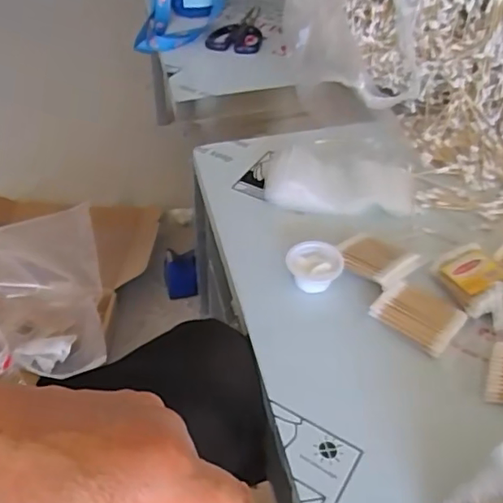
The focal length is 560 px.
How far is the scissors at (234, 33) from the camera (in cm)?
97.4
